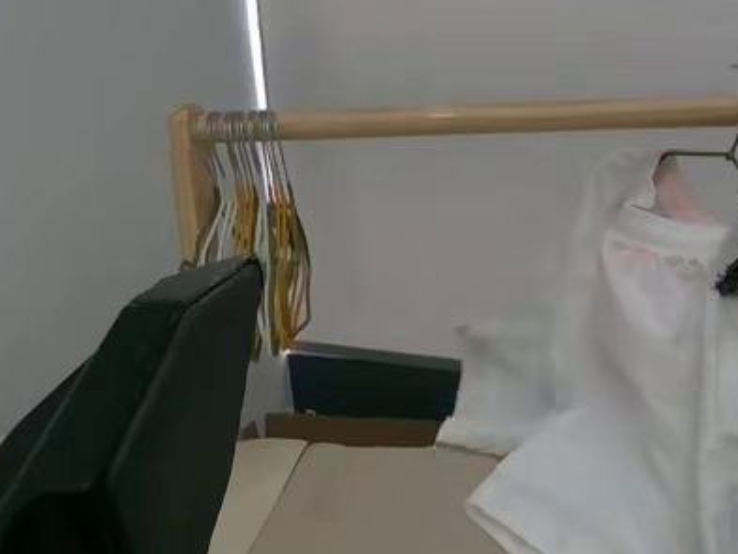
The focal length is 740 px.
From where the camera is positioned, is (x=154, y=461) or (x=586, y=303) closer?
(x=154, y=461)

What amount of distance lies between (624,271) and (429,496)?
255mm

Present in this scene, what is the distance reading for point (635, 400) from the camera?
0.568 metres

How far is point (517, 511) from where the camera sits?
0.599 metres

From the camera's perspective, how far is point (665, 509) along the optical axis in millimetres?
540

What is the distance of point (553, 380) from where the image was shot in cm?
64.4

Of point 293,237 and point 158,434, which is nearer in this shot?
point 158,434

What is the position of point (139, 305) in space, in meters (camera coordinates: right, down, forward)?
(-0.025, 0.003, 0.082)

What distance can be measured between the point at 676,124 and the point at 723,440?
24.8cm

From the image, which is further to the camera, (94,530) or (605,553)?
(605,553)

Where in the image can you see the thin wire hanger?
[731,151]

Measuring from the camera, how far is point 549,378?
0.648 metres

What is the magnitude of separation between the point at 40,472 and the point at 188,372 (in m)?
0.017

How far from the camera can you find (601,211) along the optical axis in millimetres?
618

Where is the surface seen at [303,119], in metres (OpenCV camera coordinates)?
(-0.062, -0.149, 0.695)

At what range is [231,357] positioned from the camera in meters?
0.092

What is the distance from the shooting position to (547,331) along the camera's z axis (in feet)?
2.130

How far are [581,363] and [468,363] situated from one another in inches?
5.05

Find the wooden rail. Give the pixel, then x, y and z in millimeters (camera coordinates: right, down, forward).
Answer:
(551, 119), at (155, -136, 614)
